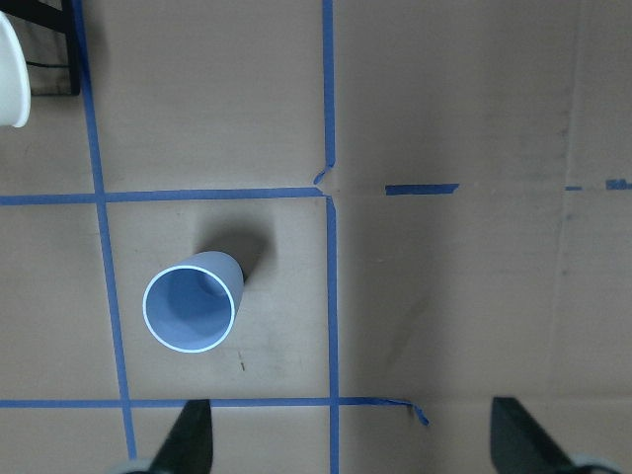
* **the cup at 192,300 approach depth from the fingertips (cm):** 30.3
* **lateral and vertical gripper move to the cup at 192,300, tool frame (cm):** left by 14.2, down by 3.8
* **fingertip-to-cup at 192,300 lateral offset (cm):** left by 14.2
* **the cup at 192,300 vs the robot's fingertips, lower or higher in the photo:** higher
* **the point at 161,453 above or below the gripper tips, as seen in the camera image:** below
